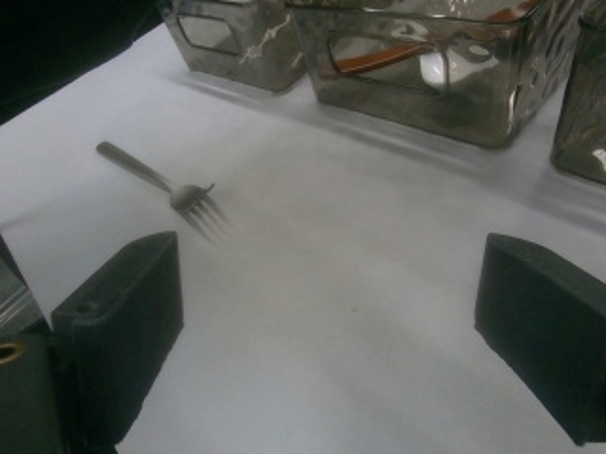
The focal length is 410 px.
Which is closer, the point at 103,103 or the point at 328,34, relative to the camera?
the point at 328,34

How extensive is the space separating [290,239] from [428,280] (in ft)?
0.266

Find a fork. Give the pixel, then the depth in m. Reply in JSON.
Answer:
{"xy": [190, 195], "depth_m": 0.289}

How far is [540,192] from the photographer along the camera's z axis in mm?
214

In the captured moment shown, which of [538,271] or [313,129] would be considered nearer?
[538,271]

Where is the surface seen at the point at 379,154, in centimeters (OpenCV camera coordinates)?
(4.9, -4.7, 26.6)

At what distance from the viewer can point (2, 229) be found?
1.081ft

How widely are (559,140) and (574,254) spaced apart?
2.30 inches

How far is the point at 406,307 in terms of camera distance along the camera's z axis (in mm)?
195

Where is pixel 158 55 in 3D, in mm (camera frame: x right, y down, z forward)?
(-167, -197, 466)

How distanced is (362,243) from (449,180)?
0.063 meters

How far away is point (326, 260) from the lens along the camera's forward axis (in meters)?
0.224

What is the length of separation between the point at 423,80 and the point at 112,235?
0.747ft

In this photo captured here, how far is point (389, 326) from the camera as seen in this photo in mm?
191

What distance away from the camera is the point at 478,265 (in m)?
0.198

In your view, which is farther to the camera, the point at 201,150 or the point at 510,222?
the point at 201,150

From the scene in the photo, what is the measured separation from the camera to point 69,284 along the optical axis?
10.46 inches

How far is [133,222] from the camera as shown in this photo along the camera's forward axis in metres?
0.289

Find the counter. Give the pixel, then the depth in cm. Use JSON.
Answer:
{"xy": [345, 313], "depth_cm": 20.1}
